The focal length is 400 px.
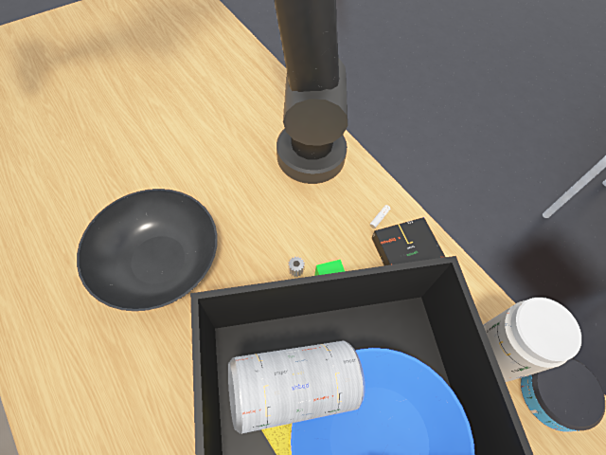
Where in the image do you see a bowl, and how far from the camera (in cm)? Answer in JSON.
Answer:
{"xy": [147, 249], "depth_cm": 57.0}

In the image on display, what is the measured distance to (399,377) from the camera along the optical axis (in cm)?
43.2

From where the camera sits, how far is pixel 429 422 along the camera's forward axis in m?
0.416

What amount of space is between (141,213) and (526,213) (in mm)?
1660

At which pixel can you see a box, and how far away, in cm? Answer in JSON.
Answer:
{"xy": [406, 243], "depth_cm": 56.8}

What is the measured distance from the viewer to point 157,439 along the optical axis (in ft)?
1.500

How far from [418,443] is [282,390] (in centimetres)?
17.2

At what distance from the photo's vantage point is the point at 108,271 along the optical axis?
539mm

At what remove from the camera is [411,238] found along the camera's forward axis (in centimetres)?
57.2

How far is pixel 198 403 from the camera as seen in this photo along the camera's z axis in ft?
1.208

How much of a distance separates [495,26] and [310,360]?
2.664 metres

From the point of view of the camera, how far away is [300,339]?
51.6cm

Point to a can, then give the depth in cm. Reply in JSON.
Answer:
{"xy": [294, 385], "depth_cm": 35.3}

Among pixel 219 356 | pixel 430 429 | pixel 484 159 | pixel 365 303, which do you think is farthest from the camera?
pixel 484 159

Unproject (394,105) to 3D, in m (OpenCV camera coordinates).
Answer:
(0.464, -0.618, 2.008)

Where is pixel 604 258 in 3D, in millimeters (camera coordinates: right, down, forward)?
(1238, 126, 1623)

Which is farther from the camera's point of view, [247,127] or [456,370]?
[247,127]

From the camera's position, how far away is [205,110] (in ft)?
2.342

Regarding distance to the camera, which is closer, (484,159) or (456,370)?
(456,370)

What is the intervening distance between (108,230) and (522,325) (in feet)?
1.743
